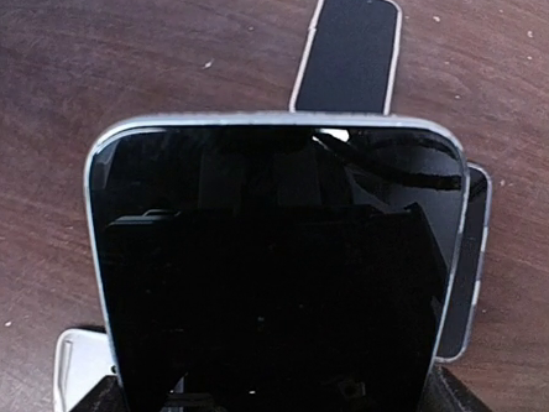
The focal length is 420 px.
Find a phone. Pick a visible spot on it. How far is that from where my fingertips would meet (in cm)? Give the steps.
Where the fingertips would meet: pixel (277, 398), depth ≈ 9.2 cm
Phone: pixel (351, 53), depth ≈ 33.8 cm
Ahead = object depth − fingertip depth = 33.8 − 9.2 = 24.6 cm
Right of the fingertips ≈ 6.6 cm
Down from the fingertips ≈ -15.5 cm
Total distance = √(ahead² + right² + down²) = √(24.6² + 6.6² + (-15.5)²) = 29.8 cm
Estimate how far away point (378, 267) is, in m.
0.080
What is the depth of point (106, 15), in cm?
36.7
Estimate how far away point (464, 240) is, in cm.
28.3
